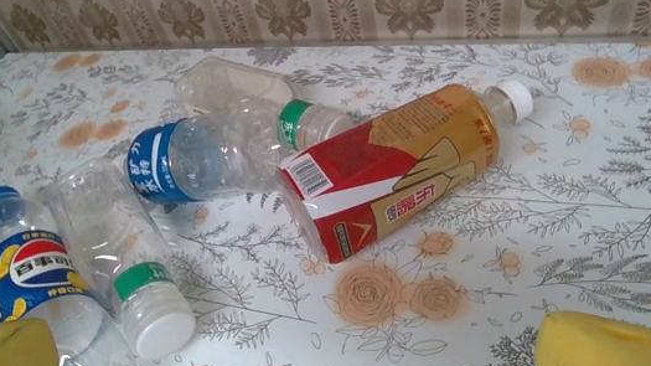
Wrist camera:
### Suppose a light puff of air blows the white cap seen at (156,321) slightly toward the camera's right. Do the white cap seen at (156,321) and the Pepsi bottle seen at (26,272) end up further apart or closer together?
further apart

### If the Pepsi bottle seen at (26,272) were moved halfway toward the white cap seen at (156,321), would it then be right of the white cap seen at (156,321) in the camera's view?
no

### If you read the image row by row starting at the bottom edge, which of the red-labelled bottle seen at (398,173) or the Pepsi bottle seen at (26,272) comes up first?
the Pepsi bottle

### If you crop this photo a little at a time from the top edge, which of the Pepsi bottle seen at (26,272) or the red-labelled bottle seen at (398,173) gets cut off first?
the red-labelled bottle

